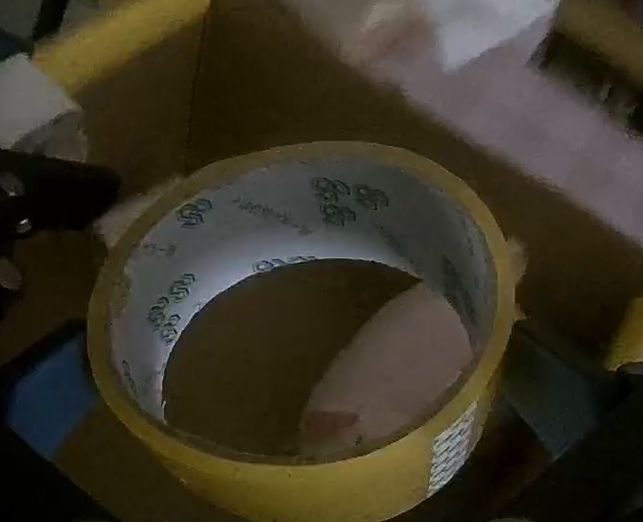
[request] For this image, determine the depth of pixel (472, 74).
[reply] I'd estimate 49 centimeters.
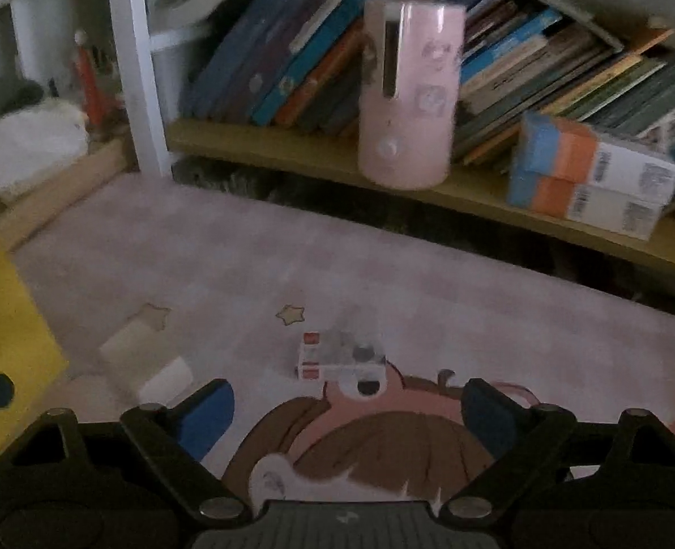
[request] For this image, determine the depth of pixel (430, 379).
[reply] I'd estimate 26 centimeters.
